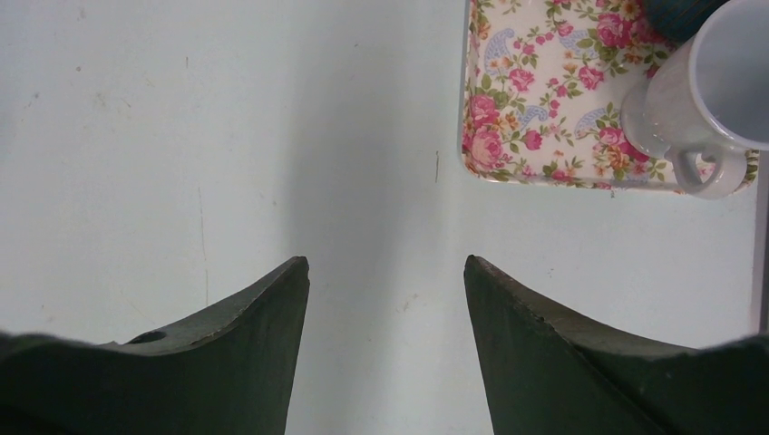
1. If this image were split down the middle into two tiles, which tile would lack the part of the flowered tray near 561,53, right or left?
Left.
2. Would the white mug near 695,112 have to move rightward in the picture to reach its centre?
No.
